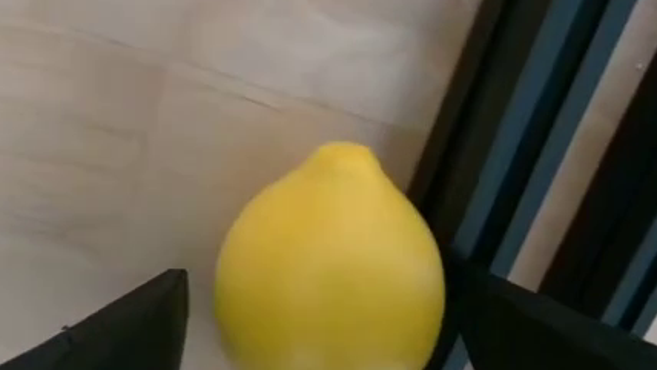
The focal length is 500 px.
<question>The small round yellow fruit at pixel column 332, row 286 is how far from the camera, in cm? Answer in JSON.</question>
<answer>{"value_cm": 8.5}</answer>
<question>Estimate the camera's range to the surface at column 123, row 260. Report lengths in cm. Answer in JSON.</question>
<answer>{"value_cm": 9.7}</answer>
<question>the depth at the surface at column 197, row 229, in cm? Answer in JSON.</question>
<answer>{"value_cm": 10.1}</answer>
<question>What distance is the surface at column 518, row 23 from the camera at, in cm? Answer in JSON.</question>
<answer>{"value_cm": 10.9}</answer>
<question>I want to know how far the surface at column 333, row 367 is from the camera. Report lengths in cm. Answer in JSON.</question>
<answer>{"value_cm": 8.6}</answer>
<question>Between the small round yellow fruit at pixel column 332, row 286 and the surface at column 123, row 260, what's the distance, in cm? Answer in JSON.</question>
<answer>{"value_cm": 4.4}</answer>
